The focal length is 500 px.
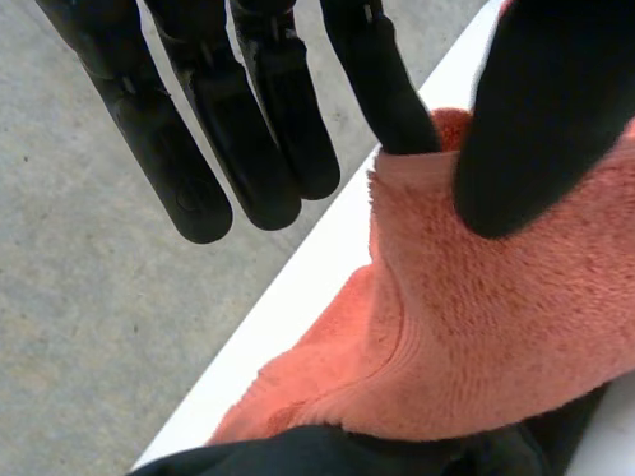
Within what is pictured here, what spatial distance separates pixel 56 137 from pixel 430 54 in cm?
61.1

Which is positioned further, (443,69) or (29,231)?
(443,69)

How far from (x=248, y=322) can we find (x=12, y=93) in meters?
0.38

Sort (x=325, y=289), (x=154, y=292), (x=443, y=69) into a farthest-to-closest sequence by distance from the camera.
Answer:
(x=443, y=69), (x=154, y=292), (x=325, y=289)

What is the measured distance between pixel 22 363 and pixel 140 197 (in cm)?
22.4

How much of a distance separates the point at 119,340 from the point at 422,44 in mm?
676

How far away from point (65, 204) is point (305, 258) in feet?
0.95

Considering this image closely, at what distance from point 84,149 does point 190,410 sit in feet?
1.08

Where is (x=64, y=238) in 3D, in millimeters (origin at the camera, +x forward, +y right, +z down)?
(582, -289, 0)

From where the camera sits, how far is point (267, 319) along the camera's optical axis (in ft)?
1.97

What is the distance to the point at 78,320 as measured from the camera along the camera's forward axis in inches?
22.86

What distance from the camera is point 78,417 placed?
572 millimetres

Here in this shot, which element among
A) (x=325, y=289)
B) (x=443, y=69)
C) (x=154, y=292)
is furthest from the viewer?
(x=443, y=69)

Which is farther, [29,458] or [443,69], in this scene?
[443,69]

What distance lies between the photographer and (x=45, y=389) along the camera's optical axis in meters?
0.56

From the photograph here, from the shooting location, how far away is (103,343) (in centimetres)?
59.1

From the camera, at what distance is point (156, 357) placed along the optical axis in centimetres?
61.6

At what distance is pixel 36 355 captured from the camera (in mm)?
559

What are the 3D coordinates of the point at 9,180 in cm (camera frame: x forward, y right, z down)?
(56.3, -33.9, -6.3)

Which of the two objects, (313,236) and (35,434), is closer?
(35,434)

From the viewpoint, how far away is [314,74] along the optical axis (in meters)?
0.76

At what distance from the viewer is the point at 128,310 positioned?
1.991 ft

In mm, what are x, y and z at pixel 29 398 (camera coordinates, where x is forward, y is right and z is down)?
(553, -311, 175)
